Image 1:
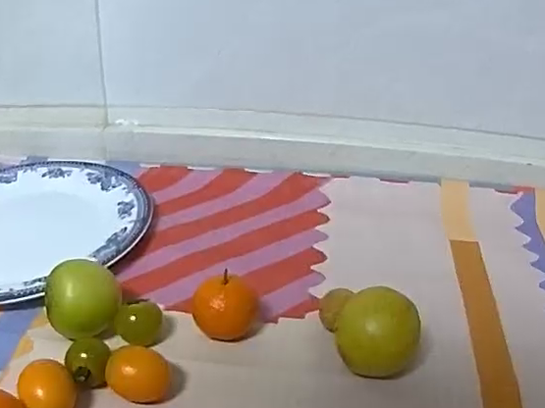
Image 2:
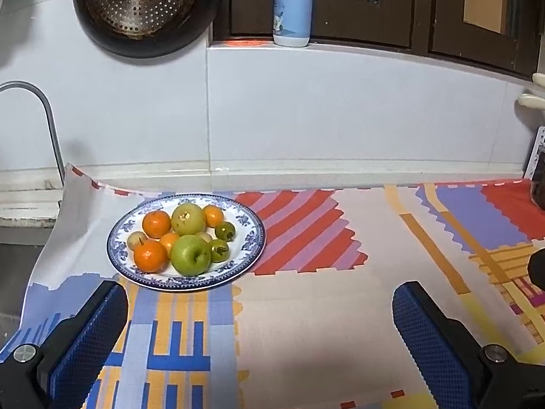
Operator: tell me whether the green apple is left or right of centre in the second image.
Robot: Left
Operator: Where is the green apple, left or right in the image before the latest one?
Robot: Left
